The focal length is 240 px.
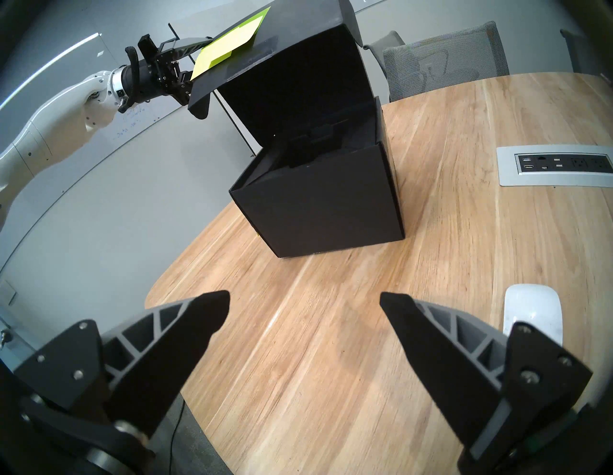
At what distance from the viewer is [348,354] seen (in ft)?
0.823

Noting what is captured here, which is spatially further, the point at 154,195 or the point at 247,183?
the point at 154,195

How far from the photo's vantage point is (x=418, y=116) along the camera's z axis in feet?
2.028

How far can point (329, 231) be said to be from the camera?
353 millimetres

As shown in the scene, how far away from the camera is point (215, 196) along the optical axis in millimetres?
2066

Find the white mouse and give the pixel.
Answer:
(533, 311)

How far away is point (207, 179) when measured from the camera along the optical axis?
2001mm

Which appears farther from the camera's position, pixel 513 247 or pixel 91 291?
pixel 91 291

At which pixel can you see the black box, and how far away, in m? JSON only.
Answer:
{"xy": [318, 205], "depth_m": 0.321}

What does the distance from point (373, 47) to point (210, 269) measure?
1.607 m

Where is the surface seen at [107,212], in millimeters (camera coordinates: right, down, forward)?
(-1395, -131, 1481)

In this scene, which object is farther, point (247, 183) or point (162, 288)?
point (162, 288)

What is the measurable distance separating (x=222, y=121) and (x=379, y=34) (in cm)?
171.3

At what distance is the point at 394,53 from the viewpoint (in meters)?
0.805

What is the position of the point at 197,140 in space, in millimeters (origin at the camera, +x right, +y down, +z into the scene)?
(-914, -781, 1918)

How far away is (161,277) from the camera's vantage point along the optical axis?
66.1cm

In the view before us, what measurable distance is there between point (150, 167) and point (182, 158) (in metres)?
0.270

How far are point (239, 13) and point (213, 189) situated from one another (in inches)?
64.39

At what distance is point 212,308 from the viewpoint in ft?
0.313
